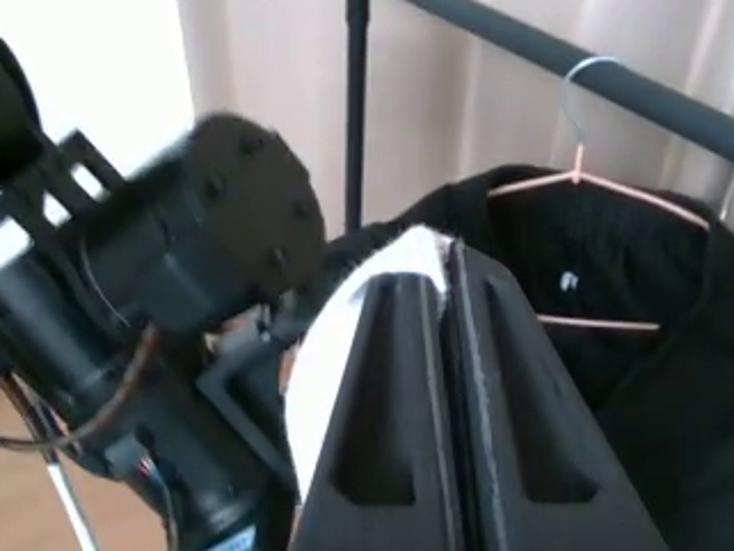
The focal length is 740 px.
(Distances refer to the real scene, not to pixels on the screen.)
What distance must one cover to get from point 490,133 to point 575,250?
1.282 feet

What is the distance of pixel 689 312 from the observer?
23.61 inches

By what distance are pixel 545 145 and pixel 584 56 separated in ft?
1.29

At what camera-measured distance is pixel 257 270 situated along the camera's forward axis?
26.7 centimetres

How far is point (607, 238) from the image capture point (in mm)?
612

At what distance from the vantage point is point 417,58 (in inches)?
41.21

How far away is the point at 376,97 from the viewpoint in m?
1.17

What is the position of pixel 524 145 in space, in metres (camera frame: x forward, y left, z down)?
(0.938, -0.198, -0.164)

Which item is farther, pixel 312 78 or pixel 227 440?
pixel 312 78

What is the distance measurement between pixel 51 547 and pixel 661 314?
4.495 feet

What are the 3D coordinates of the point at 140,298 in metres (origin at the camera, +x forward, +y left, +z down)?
(0.269, 0.082, 0.008)

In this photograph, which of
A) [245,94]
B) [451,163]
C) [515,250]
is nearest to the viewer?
[515,250]

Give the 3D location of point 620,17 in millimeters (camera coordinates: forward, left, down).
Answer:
(761, -259, -264)

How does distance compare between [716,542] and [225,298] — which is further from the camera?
[716,542]

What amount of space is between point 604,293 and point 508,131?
1.228ft

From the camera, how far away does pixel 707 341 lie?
608mm

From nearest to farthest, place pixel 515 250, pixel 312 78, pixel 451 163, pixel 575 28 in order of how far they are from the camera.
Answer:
1. pixel 515 250
2. pixel 575 28
3. pixel 451 163
4. pixel 312 78

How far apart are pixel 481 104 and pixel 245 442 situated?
76.3 centimetres

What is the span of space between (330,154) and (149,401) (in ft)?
3.62

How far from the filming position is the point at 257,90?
1564 mm

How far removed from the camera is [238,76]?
5.340ft

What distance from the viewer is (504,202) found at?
0.58 m

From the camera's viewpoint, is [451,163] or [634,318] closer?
[634,318]
